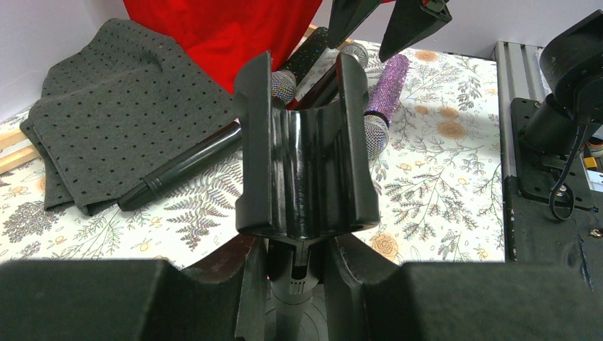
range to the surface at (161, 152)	15.7 inches
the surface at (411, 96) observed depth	19.2 inches
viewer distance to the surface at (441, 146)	16.1 inches
